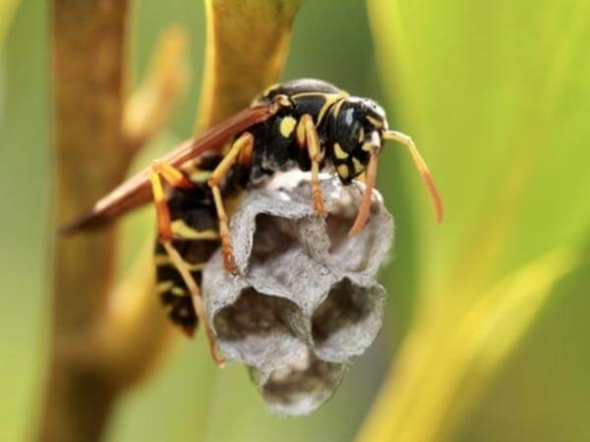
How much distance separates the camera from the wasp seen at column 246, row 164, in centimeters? Its depth is about 10.5 centimeters.
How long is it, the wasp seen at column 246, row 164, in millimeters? I'd put the wasp seen at column 246, row 164 at 19 millimeters.
